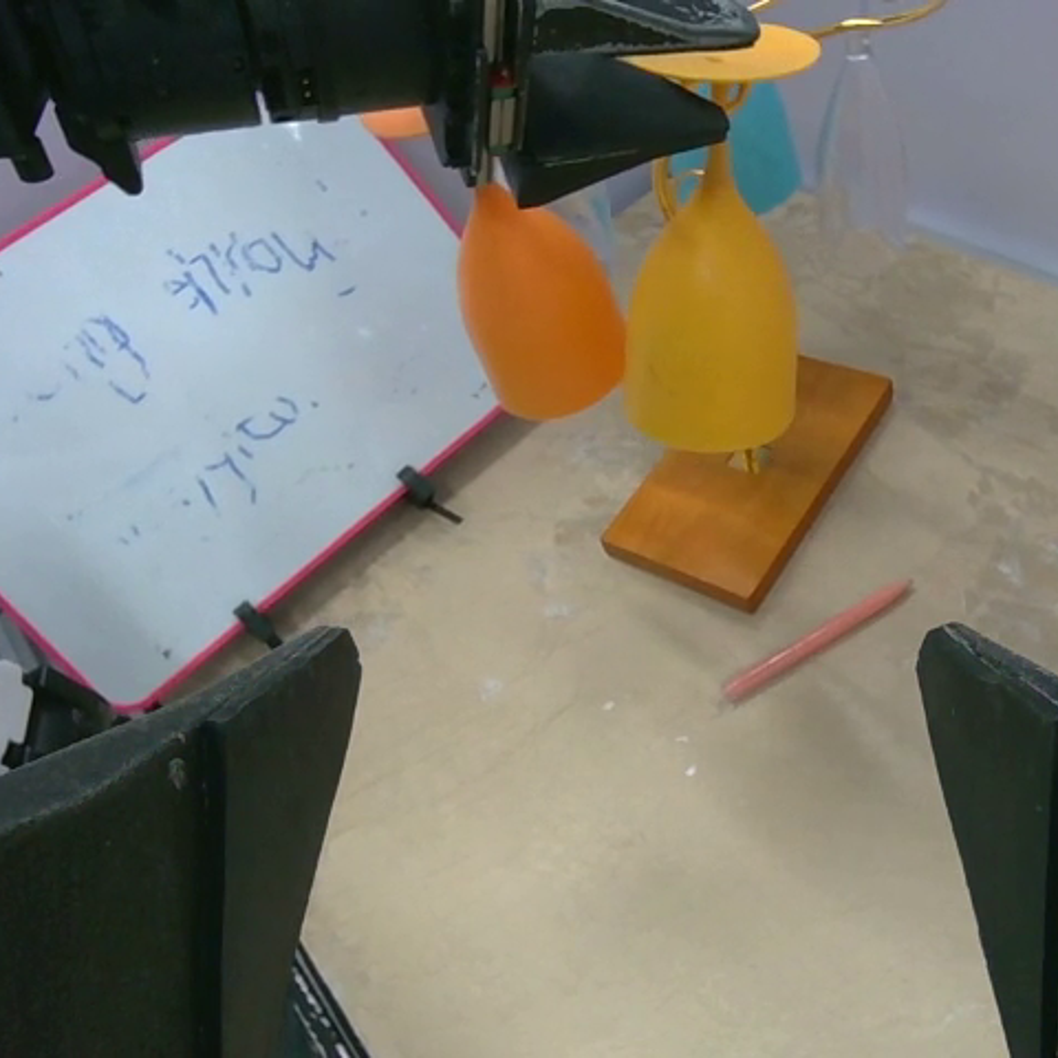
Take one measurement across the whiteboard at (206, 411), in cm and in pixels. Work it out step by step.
Physical size ≈ 29.3 cm
Edges: (45, 218), (326, 556)
Size in pixels = √((326 − 45)² + (556 − 218)²) = 440 px
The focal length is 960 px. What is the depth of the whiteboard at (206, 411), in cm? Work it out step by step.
Distance from the camera = focal length × physical size ÷ size in pixels = 960 × 29.3 ÷ 440 = 63.9 cm
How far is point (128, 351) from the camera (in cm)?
65.7
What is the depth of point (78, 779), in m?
0.087
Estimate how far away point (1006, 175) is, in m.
0.743
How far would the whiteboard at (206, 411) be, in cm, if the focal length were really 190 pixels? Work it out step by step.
Distance from the camera = focal length × physical size ÷ size in pixels = 190 × 29.3 ÷ 440 = 12.7 cm
